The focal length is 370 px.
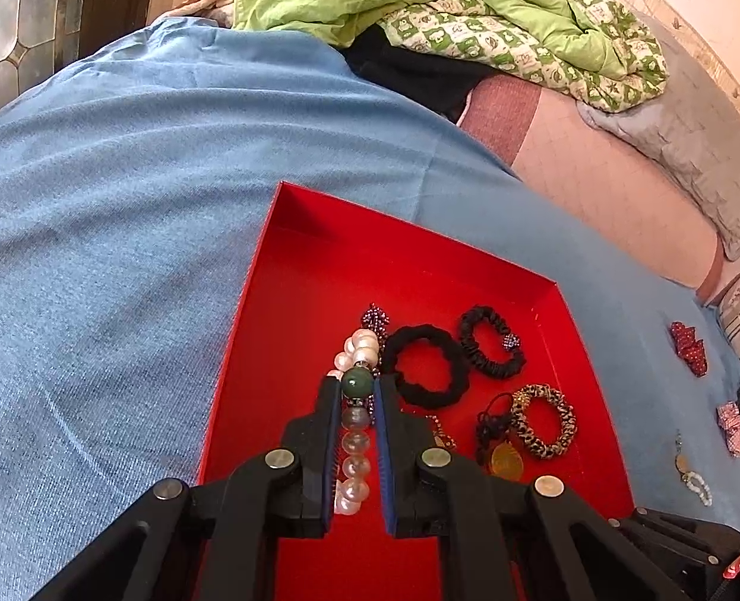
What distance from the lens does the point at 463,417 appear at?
195 millimetres

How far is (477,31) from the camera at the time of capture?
18.49 inches

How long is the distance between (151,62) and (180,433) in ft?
1.392

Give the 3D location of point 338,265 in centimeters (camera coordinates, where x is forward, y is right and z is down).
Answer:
(23.3, -2.0, -2.2)

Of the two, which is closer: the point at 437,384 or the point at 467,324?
the point at 437,384

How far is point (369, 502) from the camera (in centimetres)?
14.5

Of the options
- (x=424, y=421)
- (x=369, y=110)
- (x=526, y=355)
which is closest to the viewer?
(x=424, y=421)

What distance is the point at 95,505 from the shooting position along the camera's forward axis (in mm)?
97

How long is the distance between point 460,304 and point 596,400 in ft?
0.406

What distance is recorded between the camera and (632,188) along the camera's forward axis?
22.30 inches

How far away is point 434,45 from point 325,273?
20.06 inches

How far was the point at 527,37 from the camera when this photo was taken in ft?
1.550

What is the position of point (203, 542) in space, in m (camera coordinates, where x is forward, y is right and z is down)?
(0.062, -0.036, 0.054)

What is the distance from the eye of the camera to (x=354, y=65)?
501mm

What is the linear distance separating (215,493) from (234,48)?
0.561 meters

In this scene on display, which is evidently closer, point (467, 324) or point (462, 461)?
point (462, 461)

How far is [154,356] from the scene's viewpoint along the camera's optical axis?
5.80 inches
